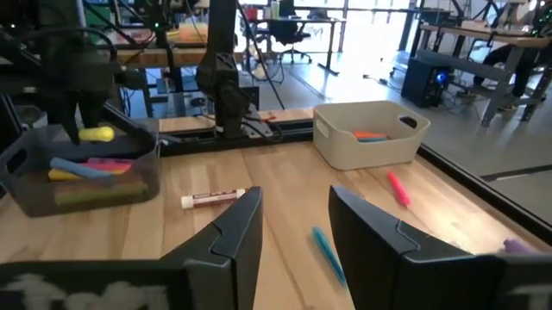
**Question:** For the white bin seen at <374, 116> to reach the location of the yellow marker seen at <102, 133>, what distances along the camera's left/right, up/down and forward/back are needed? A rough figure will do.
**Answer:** Left: 19 inches, down: 2 inches, back: 9 inches.

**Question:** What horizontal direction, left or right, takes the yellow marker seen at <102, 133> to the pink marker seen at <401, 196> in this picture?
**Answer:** Right.

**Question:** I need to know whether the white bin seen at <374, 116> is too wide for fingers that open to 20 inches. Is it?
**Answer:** No.

